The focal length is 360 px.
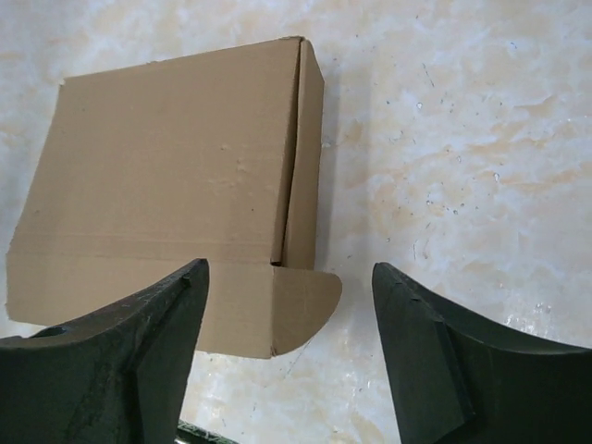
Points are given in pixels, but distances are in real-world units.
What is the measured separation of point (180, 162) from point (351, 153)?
14.0 centimetres

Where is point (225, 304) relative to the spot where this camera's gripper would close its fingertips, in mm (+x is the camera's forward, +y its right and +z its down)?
(85, -42, 31)

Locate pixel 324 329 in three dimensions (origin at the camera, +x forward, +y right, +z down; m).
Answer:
(0.291, 0.023, 0.084)

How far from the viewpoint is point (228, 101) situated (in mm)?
279

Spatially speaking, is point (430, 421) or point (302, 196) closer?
point (430, 421)

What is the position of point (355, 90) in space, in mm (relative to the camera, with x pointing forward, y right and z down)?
(320, 53, -119)

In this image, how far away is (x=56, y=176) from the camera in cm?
32.0

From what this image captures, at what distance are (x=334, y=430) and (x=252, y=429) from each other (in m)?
0.070

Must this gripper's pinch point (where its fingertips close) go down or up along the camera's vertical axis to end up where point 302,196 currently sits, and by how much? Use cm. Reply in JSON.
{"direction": "up", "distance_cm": 4.1}

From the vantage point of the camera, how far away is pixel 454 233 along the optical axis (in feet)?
0.890

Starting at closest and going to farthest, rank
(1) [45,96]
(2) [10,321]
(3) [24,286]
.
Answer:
(3) [24,286] → (2) [10,321] → (1) [45,96]

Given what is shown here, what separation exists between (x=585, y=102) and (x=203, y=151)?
11.04 inches

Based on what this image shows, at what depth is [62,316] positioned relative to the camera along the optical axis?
278mm

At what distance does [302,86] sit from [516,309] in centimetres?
22.0

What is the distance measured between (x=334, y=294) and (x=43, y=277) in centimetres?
23.8

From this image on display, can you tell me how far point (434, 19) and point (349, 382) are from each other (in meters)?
0.308

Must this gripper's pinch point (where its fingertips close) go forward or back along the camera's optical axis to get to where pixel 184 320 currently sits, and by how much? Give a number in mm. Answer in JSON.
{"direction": "back", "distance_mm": 29}

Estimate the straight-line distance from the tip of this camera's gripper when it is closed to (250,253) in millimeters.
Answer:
90

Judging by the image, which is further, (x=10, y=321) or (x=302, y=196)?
(x=10, y=321)

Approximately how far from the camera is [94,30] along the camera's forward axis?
456 millimetres

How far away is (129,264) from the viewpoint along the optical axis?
26.5cm

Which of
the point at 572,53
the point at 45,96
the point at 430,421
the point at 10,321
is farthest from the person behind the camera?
the point at 45,96

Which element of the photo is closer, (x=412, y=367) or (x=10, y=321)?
(x=412, y=367)

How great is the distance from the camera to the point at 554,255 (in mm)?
247

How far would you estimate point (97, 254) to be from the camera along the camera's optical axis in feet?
0.910

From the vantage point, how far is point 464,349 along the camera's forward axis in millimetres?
73

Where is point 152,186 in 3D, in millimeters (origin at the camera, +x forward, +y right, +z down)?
(279, -111, -30)
